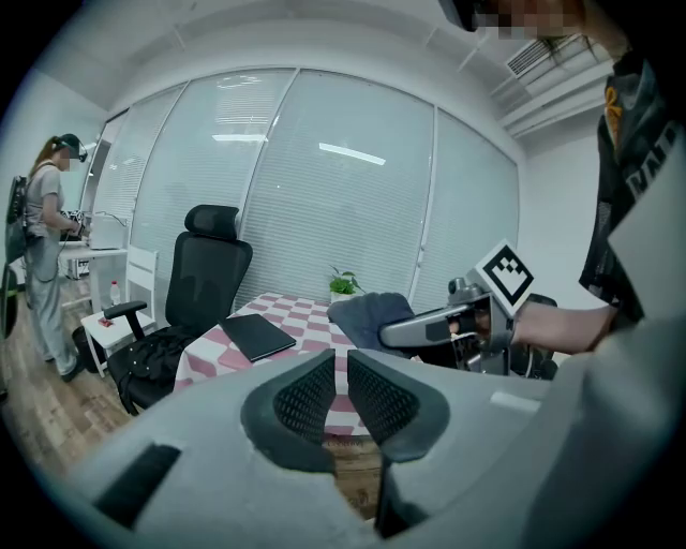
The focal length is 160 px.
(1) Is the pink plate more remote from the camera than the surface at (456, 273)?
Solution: pink plate not visible
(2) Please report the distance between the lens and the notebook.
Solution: 16.4 in
